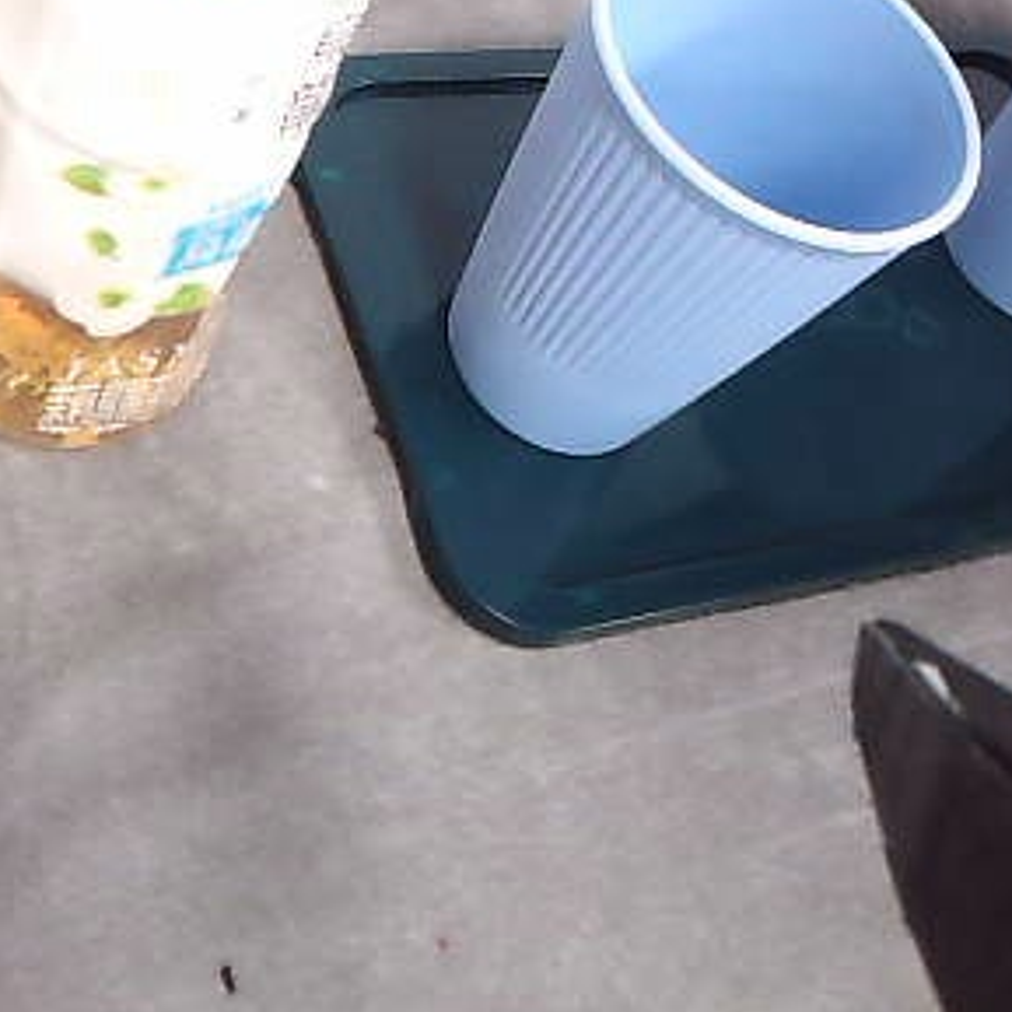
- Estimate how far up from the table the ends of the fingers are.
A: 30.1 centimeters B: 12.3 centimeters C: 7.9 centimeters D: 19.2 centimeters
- D
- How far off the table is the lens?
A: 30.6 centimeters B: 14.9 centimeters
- A
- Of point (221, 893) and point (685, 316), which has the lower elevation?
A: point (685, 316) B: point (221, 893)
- B
